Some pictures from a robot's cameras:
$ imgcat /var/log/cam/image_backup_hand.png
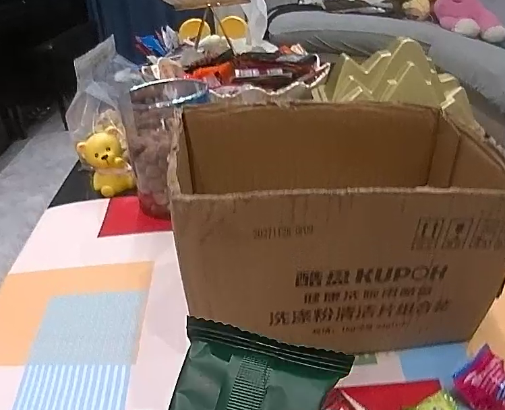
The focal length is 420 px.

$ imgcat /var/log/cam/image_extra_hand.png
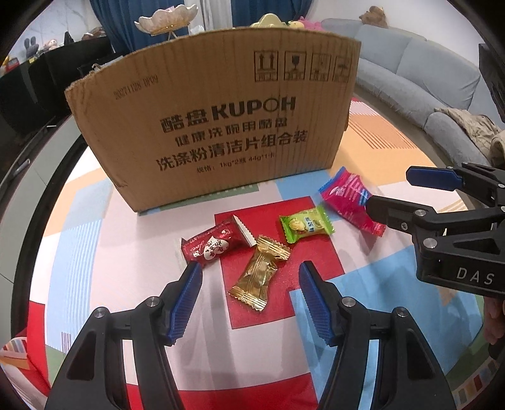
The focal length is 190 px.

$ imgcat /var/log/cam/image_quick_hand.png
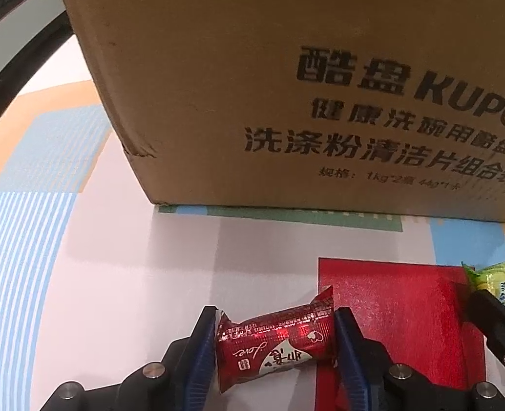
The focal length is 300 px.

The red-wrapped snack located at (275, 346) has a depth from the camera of 99 mm.
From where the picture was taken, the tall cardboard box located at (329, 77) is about 80 mm away.
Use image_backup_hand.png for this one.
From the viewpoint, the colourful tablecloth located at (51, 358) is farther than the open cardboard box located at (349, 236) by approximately 73 mm.
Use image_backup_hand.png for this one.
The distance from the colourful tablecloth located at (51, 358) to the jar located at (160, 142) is 233 mm.
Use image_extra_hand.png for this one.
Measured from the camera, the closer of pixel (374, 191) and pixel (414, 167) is pixel (414, 167).
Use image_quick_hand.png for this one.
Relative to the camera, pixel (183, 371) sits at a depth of 75 mm.
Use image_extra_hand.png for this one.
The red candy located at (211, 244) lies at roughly 143 mm from the camera.
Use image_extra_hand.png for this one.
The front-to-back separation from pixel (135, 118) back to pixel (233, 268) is 43 mm.
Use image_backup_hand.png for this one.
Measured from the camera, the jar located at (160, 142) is 417 mm away.
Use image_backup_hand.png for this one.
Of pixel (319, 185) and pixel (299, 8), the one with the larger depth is pixel (299, 8).
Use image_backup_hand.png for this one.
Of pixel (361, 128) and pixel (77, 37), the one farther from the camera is pixel (77, 37).
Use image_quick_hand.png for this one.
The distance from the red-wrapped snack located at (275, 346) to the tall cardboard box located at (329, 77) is 91 mm.
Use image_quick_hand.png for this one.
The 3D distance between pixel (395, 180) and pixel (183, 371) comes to 113 mm.
